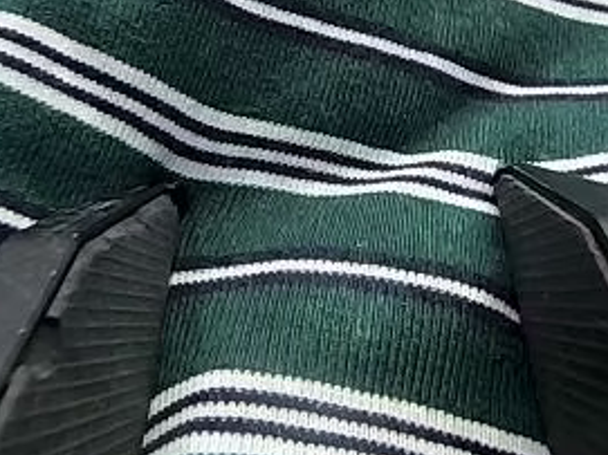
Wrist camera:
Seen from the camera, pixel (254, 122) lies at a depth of 103 mm.
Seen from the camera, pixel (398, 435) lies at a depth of 83 mm.
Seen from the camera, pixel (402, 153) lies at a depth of 106 mm.
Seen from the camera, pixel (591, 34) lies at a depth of 113 mm.
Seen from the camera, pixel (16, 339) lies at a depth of 61 mm.
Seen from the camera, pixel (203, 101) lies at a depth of 100 mm.
